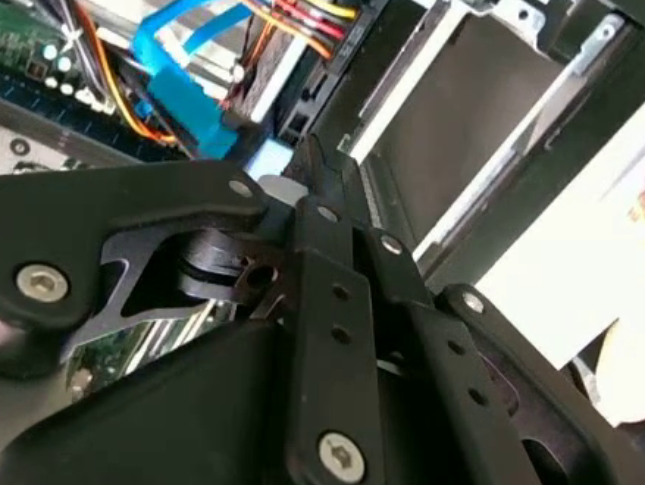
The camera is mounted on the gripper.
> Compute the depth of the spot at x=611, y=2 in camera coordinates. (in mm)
Its depth is about 171 millimeters.
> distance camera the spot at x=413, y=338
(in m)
That's 0.100 meters.
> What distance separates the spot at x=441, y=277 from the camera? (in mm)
Roughly 227 millimeters from the viewpoint.
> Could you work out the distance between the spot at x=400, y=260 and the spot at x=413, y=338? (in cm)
Straight line: 2.9 centimeters.
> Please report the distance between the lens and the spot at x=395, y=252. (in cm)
The spot at x=395, y=252 sits about 13.0 centimeters away.
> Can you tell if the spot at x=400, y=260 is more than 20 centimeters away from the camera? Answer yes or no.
No
